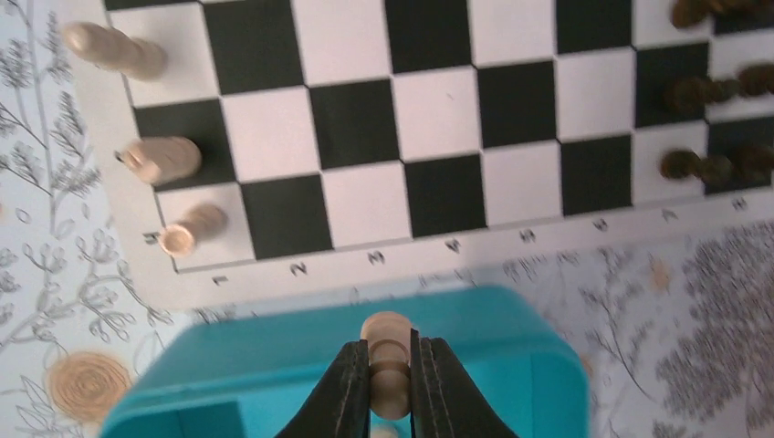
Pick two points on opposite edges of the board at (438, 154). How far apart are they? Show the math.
True span ≈ 28.3 cm
Opposite edges: (97, 154), (706, 154)
Apparent span = 706 − 97 = 609 px
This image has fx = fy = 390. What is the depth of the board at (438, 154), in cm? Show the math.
Depth = focal length × true span ÷ apparent span = 390 × 28.3 ÷ 609 = 18.1 cm
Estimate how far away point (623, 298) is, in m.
0.20
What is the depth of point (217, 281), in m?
0.18
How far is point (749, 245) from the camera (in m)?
0.20
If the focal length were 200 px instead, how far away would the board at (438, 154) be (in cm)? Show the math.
Depth = focal length × true span ÷ apparent span = 200 × 28.3 ÷ 609 = 9.3 cm
